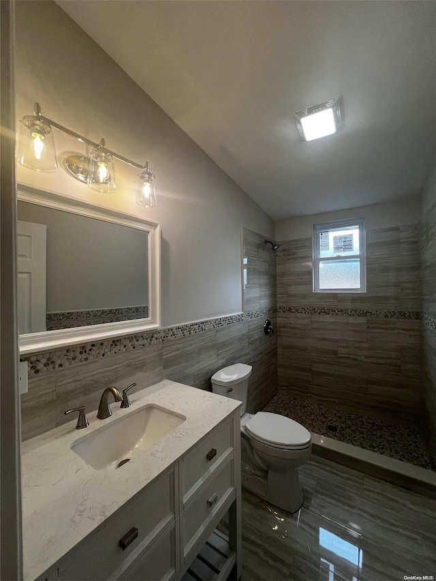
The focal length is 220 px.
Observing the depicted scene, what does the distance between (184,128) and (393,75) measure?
116 cm

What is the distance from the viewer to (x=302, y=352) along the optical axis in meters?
2.86

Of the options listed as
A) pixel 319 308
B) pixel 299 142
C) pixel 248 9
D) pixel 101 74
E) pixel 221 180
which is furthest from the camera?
pixel 319 308

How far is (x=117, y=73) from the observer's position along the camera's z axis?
1.14 m

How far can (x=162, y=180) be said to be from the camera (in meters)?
1.36

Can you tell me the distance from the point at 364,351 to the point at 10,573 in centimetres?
296

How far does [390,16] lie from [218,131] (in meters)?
0.92

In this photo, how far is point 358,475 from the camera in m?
1.72

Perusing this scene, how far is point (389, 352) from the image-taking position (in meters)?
2.39

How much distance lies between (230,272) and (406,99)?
1.48 meters

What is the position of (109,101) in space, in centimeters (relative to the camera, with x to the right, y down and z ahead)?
(-54, -94, 110)

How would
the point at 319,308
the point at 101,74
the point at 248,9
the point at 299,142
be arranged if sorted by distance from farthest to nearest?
the point at 319,308 → the point at 299,142 → the point at 101,74 → the point at 248,9

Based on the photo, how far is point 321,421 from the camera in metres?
2.36

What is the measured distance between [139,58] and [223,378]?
1.93m

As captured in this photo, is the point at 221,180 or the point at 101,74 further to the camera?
the point at 221,180

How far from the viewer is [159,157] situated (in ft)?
4.43

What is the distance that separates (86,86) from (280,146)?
120 centimetres

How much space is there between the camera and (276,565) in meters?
1.17

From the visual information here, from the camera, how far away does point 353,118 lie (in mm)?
1322

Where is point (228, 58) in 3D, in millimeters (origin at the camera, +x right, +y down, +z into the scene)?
(50, -1093, 1044)

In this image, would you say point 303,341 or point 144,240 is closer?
point 144,240

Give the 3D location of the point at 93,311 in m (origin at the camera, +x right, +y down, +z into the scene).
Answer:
(-0.58, 0.10, 1.04)

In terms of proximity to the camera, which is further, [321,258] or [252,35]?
[321,258]
